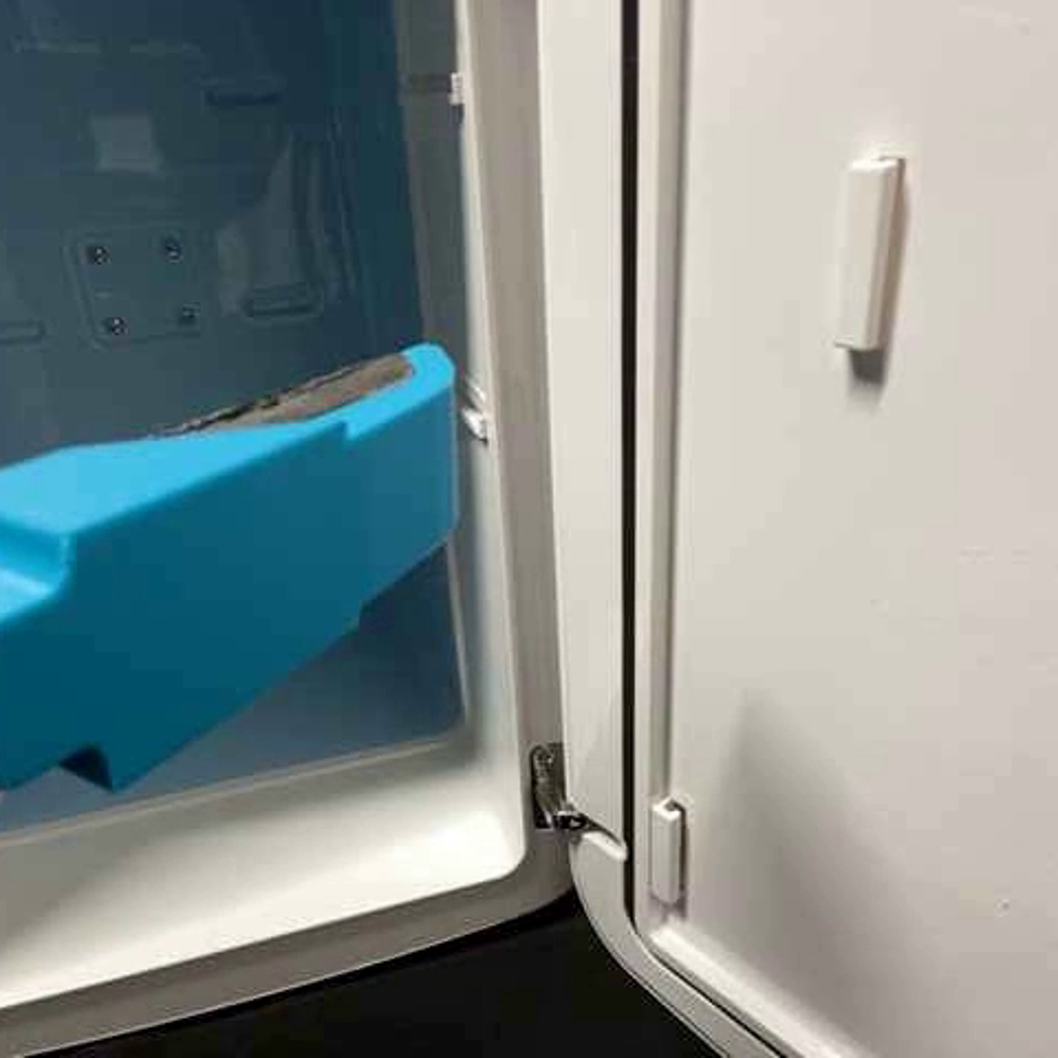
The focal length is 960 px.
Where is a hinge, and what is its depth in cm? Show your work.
Pixel: (556, 814)
Edges: (535, 748), (565, 829)
Size in pixels = sqrt((565 - 535)^2 + (829 - 748)^2) = 86 px
True size ≈ 2.7 cm
Depth = focal length * true size / size in pixels = 960 * 2.7 / 86 = 30.1 cm
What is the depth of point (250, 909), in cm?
32.4
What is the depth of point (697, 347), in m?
0.218
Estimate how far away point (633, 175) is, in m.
0.212
